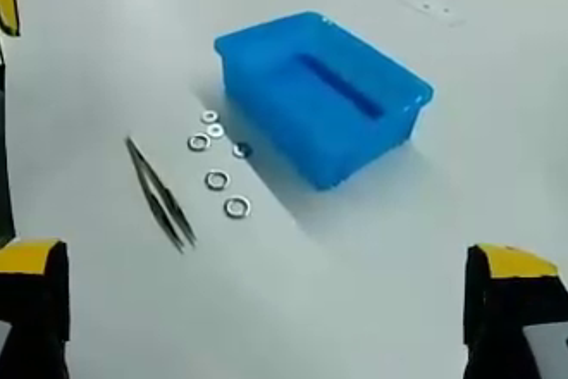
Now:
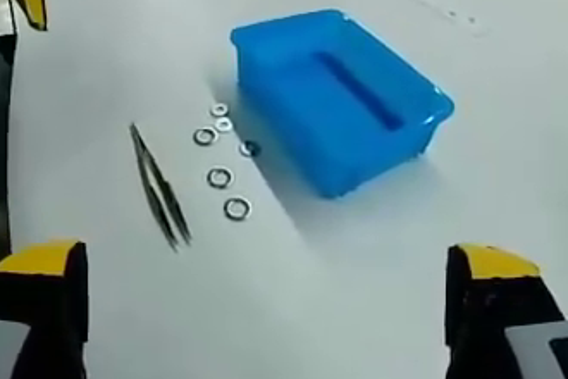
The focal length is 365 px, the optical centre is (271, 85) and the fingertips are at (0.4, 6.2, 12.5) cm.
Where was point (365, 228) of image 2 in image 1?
[361, 216]
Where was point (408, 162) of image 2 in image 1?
[395, 149]
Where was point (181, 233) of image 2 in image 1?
[186, 235]
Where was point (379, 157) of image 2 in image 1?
[366, 147]
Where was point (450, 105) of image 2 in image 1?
[429, 91]
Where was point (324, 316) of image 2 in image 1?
[330, 301]
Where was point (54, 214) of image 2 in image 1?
[57, 230]
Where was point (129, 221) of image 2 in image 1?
[132, 228]
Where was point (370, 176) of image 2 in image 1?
[360, 165]
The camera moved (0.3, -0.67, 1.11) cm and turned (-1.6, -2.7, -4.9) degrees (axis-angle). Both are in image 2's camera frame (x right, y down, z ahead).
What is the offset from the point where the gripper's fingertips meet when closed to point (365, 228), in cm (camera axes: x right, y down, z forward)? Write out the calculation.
Same point in image 1: (361, 216)
Lens distortion: too large to triangulate
Depth by eye ≈ 23.3 cm
Right of the camera ≈ 6.5 cm
Down from the camera ≈ 9.9 cm
From the fingertips = (right, down, depth) − fingertips = (6.5, 9.9, 23.3) − (0.4, 6.2, 12.5) = (6.1, 3.7, 10.8) cm
Between the fingers? no
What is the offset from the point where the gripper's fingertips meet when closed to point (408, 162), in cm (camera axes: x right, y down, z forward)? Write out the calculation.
Same point in image 1: (395, 149)
Lens distortion: too large to triangulate
Depth by eye ≈ 28.0 cm
Right of the camera ≈ 11.3 cm
Down from the camera ≈ 6.3 cm
From the fingertips = (right, down, depth) − fingertips = (11.3, 6.3, 28.0) − (0.4, 6.2, 12.5) = (10.9, 0.1, 15.5) cm
Between the fingers? no
